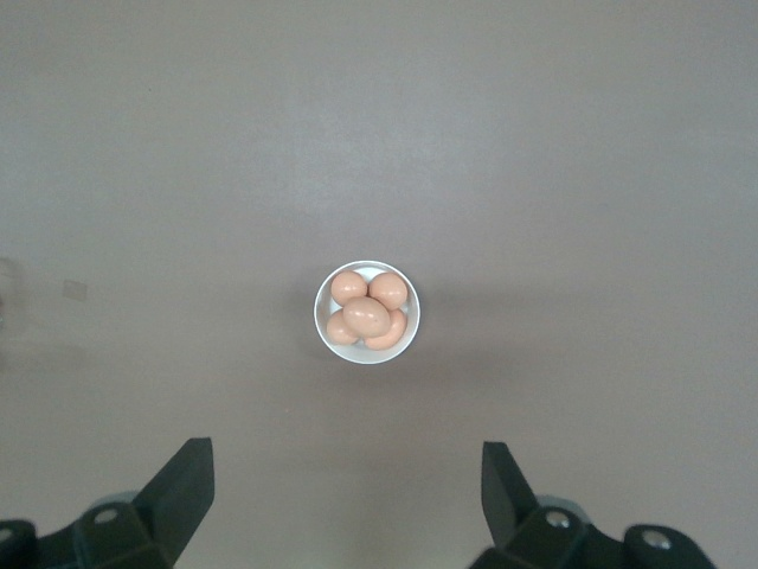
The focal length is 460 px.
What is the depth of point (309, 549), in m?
0.615
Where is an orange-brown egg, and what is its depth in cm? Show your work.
Pixel: (398, 320)
Edge pixels: (373, 349), (404, 314)
Size in pixels = sqrt((404 - 373)^2 + (349 - 314)^2) = 47 px
Real size: about 5.2 cm
Depth = focal length * real size / size in pixels = 460 * 5.2 / 47 = 50.9 cm
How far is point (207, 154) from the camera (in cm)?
53.8
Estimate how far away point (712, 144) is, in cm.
52.7
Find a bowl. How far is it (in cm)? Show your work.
Pixel: (359, 355)
Edge pixels: (314, 312), (419, 312)
Size in pixels = 419 - 314 = 105 px
Real size: about 12.0 cm
Depth = focal length * real size / size in pixels = 460 * 12.0 / 105 = 52.6 cm
